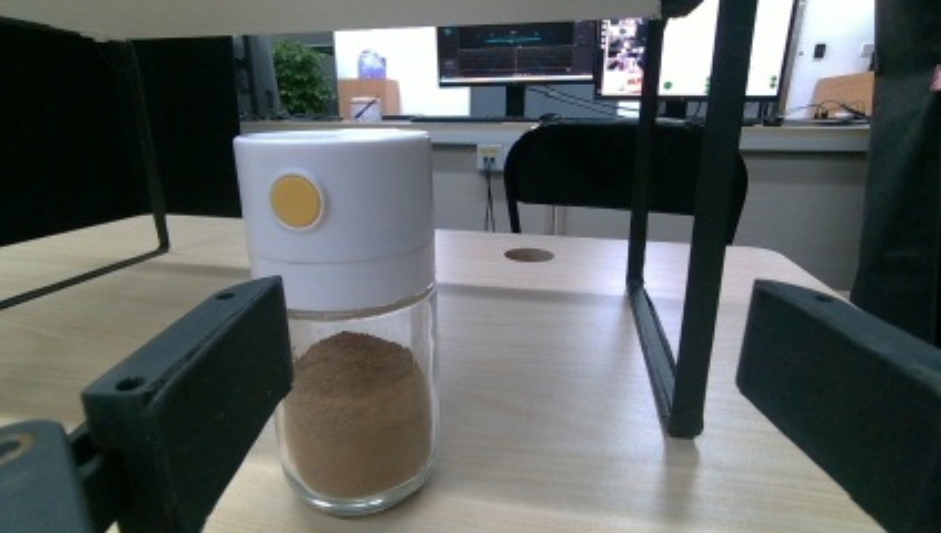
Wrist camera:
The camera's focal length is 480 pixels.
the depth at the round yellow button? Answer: 0.128 meters
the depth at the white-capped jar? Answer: 0.128 meters
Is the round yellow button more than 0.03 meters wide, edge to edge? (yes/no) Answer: no
